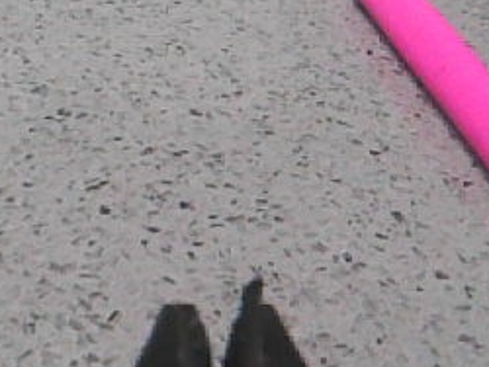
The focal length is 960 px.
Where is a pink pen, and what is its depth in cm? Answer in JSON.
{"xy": [439, 55], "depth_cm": 26.0}
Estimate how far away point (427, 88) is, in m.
0.262
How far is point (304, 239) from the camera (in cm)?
20.4
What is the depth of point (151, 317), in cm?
17.8
